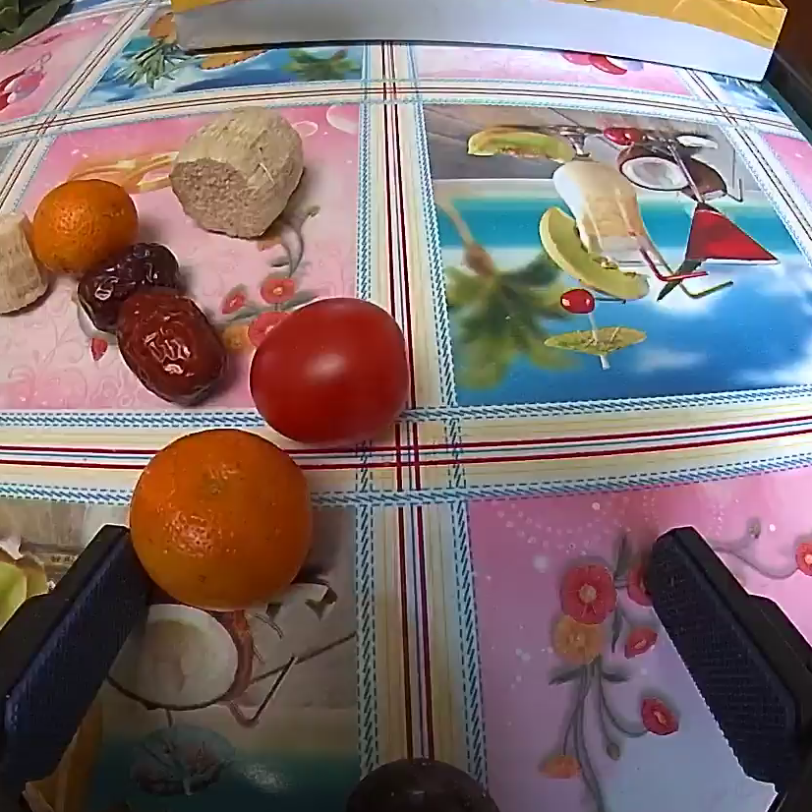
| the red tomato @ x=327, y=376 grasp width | 31 mm |
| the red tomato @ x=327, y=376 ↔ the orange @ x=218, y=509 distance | 32 mm |
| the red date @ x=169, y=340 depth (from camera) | 126 mm |
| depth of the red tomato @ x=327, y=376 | 112 mm |
